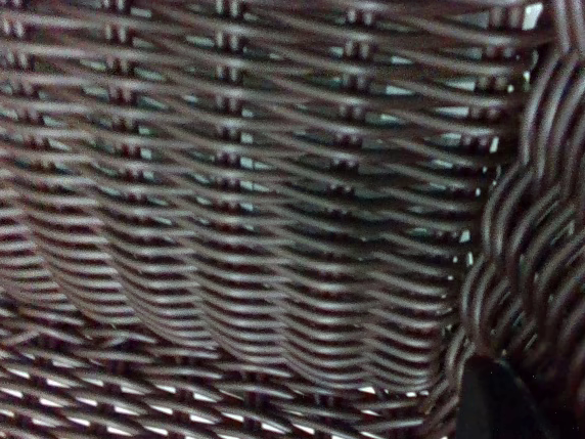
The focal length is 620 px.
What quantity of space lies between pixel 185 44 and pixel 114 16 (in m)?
0.019

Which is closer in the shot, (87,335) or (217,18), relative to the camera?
(217,18)

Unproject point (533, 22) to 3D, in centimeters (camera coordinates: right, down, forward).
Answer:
(5.0, -4.1, 13.2)

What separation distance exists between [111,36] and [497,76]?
0.092 m

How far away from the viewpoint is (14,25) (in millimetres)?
160

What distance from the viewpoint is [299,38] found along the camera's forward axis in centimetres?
14.6

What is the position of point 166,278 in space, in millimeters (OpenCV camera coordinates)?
(-38, 18, 186)

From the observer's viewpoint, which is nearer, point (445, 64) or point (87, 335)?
point (445, 64)

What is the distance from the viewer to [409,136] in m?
0.150

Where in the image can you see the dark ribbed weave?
[222, 238]

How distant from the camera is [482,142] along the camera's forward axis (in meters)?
0.147

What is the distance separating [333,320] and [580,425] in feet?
0.244

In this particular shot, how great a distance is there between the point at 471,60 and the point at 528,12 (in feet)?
0.047

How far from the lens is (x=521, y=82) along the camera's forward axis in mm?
138

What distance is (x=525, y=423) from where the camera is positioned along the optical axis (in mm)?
98

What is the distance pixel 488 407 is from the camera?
10.4 centimetres

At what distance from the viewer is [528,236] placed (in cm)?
13.3
